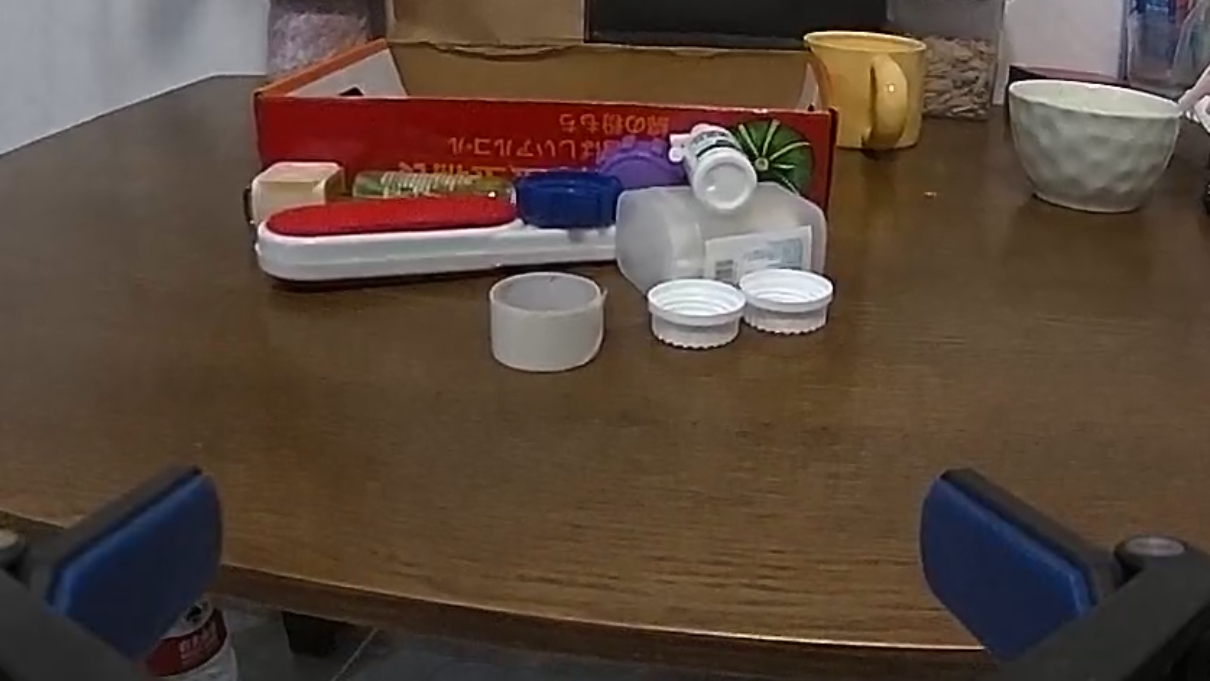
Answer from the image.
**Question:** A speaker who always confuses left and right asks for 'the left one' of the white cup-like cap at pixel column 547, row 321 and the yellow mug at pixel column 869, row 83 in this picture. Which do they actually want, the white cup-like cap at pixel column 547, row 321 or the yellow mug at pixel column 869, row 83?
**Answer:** the yellow mug

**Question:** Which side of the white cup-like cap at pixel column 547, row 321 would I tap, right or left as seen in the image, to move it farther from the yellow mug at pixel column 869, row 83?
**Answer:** right

